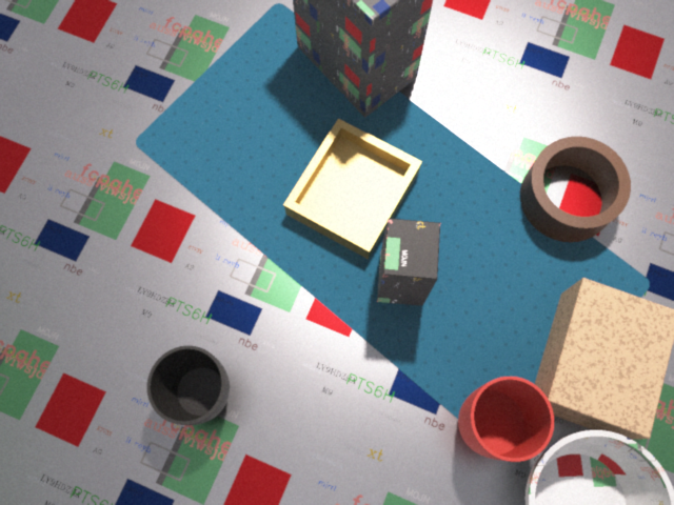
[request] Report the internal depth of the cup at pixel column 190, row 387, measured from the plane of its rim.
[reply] 7cm
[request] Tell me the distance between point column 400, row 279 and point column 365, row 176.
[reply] 17cm
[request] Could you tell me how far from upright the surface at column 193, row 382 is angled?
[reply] 90°
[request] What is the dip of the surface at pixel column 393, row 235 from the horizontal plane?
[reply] 1°
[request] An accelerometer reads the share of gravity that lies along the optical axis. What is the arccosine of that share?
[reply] 16°
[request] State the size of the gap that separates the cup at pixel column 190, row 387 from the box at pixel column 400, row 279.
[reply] 16cm
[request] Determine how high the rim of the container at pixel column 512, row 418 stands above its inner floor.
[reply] 8cm
